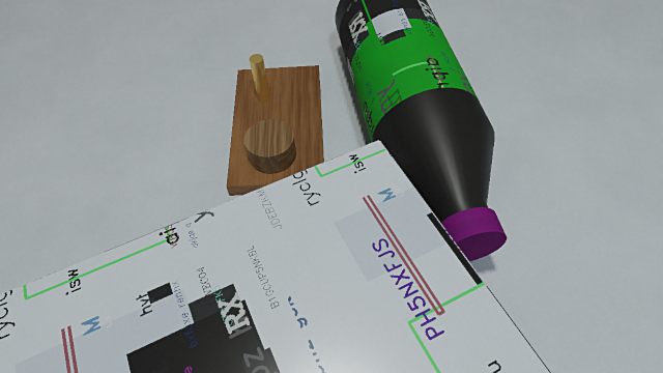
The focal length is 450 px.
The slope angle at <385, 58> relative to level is 33 degrees.
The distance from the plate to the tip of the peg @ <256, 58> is 3 cm.
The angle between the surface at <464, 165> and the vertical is 62 degrees.
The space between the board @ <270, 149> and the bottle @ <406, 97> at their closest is 2 cm.
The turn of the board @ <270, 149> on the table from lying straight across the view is 87 degrees.
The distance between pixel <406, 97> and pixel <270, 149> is 8 cm.
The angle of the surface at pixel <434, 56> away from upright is 76 degrees.
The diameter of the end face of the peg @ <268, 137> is 3 cm.
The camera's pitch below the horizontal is 55 degrees.
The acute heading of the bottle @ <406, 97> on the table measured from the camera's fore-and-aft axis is 8 degrees.
